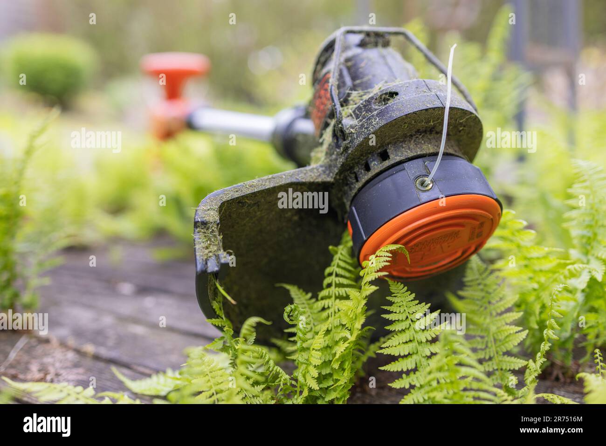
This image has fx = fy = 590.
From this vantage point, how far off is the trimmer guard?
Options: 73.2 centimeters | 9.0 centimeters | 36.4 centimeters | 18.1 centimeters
36.4 centimeters

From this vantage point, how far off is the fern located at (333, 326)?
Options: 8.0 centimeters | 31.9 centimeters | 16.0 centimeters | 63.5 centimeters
31.9 centimeters

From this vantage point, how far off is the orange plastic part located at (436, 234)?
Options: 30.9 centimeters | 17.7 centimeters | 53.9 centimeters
30.9 centimeters

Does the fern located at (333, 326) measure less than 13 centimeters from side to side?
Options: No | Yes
Yes

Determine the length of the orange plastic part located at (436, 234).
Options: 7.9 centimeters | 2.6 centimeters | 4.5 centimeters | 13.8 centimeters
7.9 centimeters

